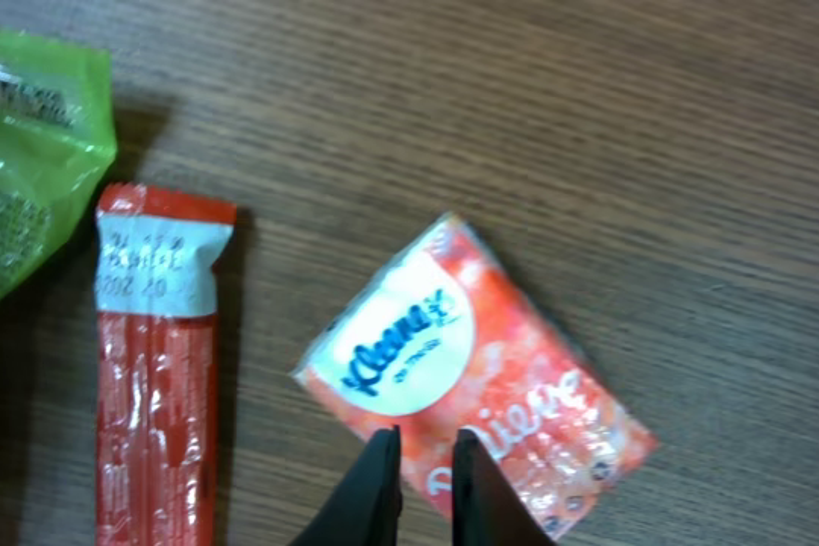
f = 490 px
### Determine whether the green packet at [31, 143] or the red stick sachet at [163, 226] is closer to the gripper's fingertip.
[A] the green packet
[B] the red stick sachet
B

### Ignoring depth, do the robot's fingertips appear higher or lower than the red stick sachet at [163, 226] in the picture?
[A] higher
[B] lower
B

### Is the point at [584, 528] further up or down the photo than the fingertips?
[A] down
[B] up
A

